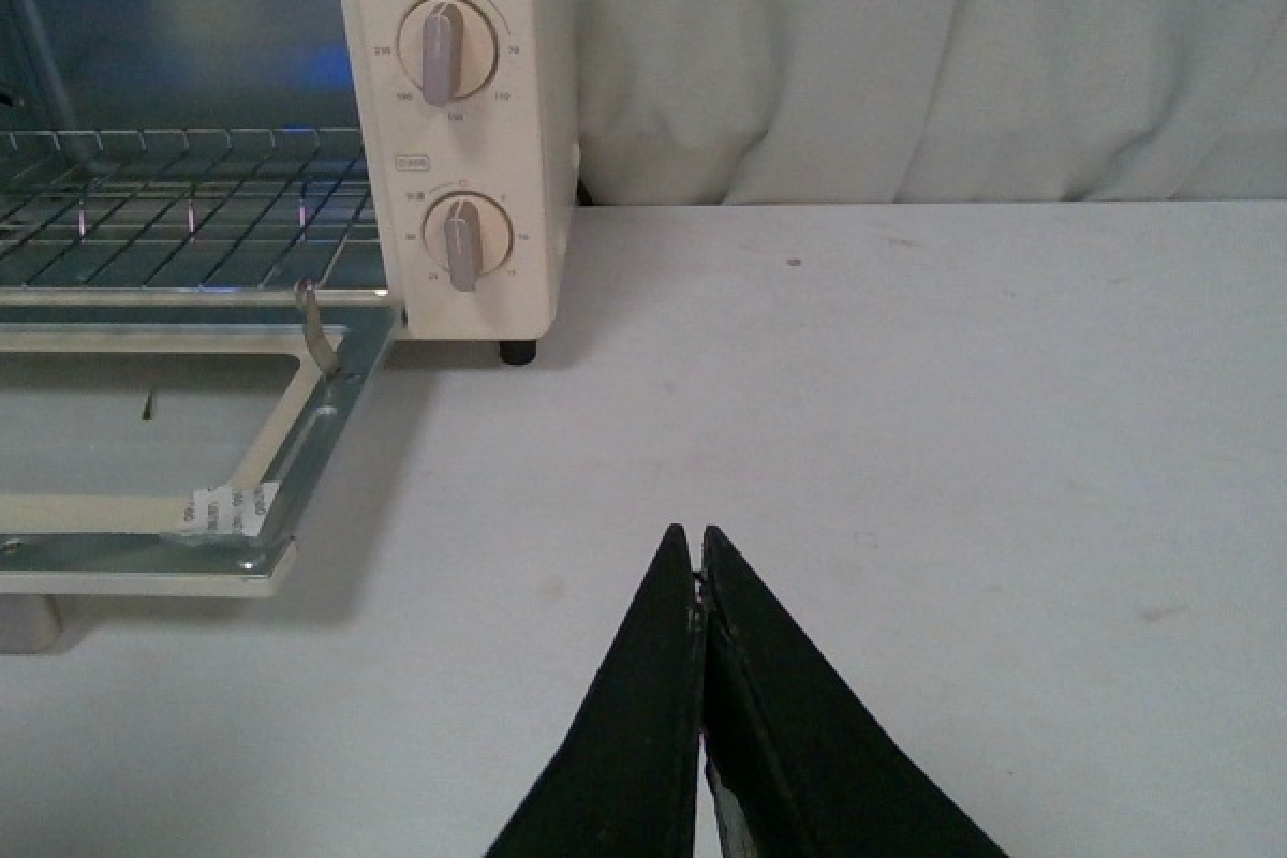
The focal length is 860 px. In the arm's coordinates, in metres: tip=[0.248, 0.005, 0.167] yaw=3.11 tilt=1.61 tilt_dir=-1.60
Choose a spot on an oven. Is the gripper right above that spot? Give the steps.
Oven: pixel (483, 86)
Going straight down, the gripper lands: below the image
Offset right in the image ≈ -0.052 m
Offset up in the image ≈ 0.248 m
Image right, in the arm's axes = (cos(yaw), sin(yaw)) = (cos(3.11), sin(3.11)) = (-1.000, 0.032)
Image up, in the arm's axes = (-sin(yaw), cos(yaw)) = (-0.032, -1.000)
Move = offset right × image right + offset up × image up = -0.052 × (-1.000, 0.032) + 0.248 × (-0.032, -1.000) = (0.044, -0.250) m
Goal = tip + move = (0.248, 0.005) + (0.044, -0.250) = (0.292, -0.245) m
Length of the move = √(0.044² + (-0.250)²) = 0.254 m
Lined up (within 0.02 m)? 0.254 ≥ 0.02, so no
